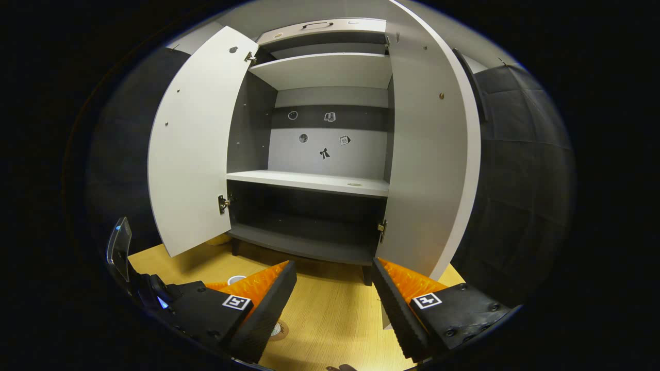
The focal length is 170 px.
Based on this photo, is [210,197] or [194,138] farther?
[210,197]

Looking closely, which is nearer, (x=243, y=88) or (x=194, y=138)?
(x=194, y=138)

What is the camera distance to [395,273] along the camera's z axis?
110mm

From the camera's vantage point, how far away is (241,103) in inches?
16.88

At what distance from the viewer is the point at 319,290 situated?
397 mm

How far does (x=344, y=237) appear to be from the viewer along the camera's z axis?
21.58 inches

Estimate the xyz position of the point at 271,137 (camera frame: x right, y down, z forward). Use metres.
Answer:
(-0.259, -0.254, 0.653)

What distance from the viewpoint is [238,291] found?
3.19 inches

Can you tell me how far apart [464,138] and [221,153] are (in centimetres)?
53.8

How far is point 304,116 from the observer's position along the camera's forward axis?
2.001 ft

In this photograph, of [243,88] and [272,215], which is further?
[272,215]

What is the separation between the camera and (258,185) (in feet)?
2.06

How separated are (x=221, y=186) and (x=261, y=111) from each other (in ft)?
1.22

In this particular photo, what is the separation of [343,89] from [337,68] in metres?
0.14

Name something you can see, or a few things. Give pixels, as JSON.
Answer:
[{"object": "wooden table", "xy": [330, 319]}]

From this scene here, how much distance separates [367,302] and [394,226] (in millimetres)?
280

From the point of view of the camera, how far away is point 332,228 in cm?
61.5

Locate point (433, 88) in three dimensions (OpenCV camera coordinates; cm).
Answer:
(11.9, -13.3, 12.9)
